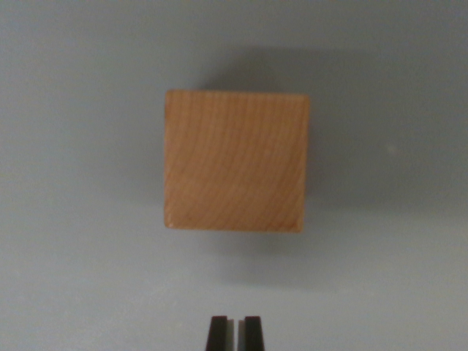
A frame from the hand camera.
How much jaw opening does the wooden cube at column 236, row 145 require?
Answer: 4 cm
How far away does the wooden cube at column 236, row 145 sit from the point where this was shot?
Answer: 14 cm
